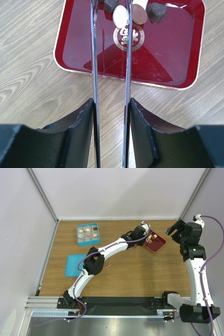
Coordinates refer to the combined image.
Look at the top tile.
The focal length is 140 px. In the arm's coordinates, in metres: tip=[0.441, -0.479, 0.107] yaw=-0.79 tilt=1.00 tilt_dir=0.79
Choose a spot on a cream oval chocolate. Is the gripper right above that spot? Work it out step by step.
Cream oval chocolate: pixel (120, 16)
Where the gripper would land: (112, 101)
Error right in the picture ≈ 0.014 m
Error up in the picture ≈ 0.138 m
Picture right, in the arm's axes = (cos(yaw), sin(yaw)) = (cos(-0.79), sin(-0.79)) = (0.704, -0.710)
Picture up, in the arm's axes = (-sin(yaw), cos(yaw)) = (0.710, 0.704)
Move = error right × picture right + error up × picture up = 0.014 × (0.704, -0.710) + 0.138 × (0.710, 0.704) = (0.108, 0.087) m
New position = tip + move = (0.441, -0.479) + (0.108, 0.087) = (0.549, -0.392) m
Distance to move = √(0.108² + 0.087²) = 0.139 m
Lined up (within 0.02 m)? 0.139 ≥ 0.02, so no
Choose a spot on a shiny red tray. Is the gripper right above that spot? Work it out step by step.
Shiny red tray: pixel (168, 63)
Where the gripper would land: (112, 101)
Error right in the picture ≈ 0.094 m
Error up in the picture ≈ 0.063 m
Picture right, in the arm's axes = (cos(yaw), sin(yaw)) = (cos(-0.79), sin(-0.79)) = (0.704, -0.710)
Picture up, in the arm's axes = (-sin(yaw), cos(yaw)) = (0.710, 0.704)
Move = error right × picture right + error up × picture up = 0.094 × (0.704, -0.710) + 0.063 × (0.710, 0.704) = (0.111, -0.022) m
New position = tip + move = (0.441, -0.479) + (0.111, -0.022) = (0.552, -0.501) m
Distance to move = √(0.111² + (-0.022)²) = 0.113 m
Lined up (within 0.02 m)? 0.113 ≥ 0.02, so no
